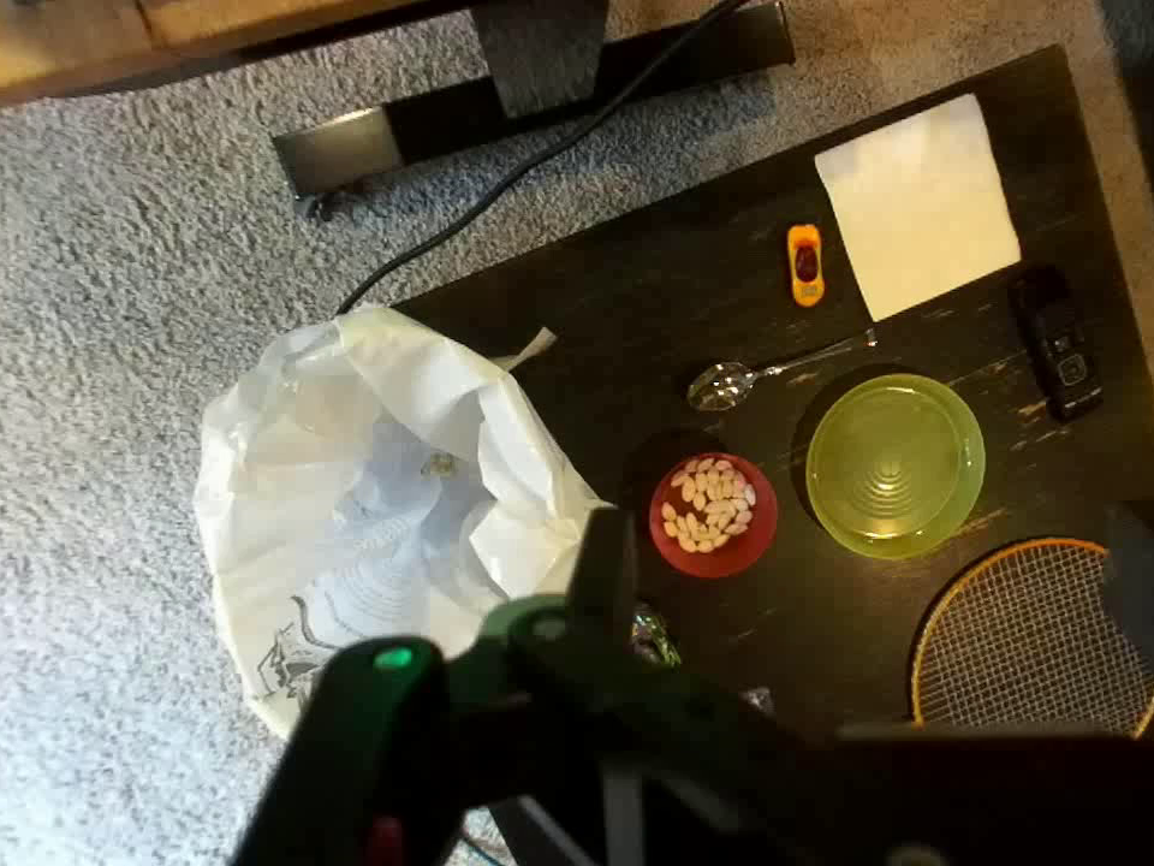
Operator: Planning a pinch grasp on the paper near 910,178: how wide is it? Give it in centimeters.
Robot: Approximately 16.4 cm.
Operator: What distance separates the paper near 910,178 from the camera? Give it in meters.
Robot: Around 0.833 m.
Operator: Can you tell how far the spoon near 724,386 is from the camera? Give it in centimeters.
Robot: 83.5 cm or so.
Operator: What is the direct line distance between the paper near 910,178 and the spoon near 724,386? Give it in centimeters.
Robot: Straight line: 26.4 cm.
